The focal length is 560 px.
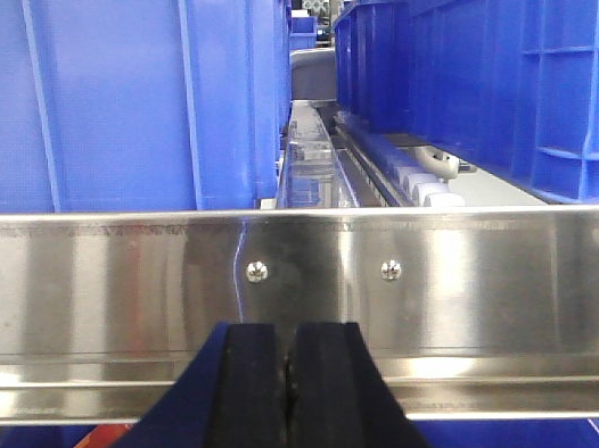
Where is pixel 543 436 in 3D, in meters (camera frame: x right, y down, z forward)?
(0.361, 0.314, 0.870)

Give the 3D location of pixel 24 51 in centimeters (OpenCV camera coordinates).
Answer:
(-11.9, -7.5, 23.8)

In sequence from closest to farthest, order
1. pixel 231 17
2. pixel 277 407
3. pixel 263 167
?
pixel 277 407
pixel 231 17
pixel 263 167

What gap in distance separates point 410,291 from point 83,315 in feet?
0.470

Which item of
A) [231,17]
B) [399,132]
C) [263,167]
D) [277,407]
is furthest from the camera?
[399,132]

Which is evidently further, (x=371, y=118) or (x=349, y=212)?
(x=371, y=118)

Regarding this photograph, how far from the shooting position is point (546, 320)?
0.828ft

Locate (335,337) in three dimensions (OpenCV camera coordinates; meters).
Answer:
(0.007, 0.021, 0.105)

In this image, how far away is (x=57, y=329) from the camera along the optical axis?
24.8cm

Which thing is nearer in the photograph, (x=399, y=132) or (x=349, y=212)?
(x=349, y=212)

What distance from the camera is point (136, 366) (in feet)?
0.830

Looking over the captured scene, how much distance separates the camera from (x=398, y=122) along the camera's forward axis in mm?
685

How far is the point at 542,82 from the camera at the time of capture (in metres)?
0.318

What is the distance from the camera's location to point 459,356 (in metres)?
0.256

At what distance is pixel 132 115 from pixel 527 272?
0.610ft

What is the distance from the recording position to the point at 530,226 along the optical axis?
0.243 m

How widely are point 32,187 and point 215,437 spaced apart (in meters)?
0.218

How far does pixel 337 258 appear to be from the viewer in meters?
0.244

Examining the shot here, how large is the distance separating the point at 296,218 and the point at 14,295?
0.419 ft

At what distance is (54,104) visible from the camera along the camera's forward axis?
246 millimetres

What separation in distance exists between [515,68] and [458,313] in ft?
0.593

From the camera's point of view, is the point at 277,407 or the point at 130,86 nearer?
the point at 277,407

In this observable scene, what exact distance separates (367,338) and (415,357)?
0.91 inches
